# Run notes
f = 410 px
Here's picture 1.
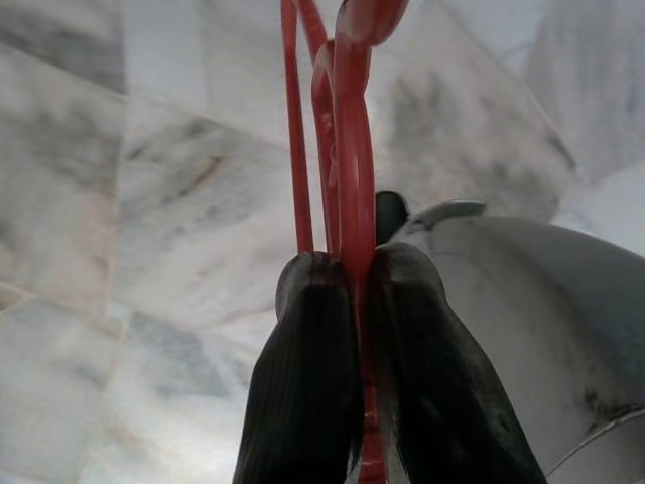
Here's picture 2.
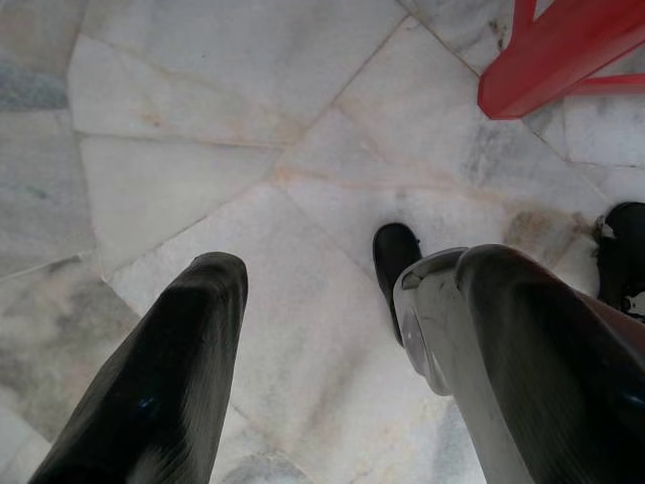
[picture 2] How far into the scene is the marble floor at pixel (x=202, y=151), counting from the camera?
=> 63cm
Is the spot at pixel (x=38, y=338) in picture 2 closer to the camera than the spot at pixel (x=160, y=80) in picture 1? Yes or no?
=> no
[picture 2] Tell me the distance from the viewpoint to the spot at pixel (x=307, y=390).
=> 65cm
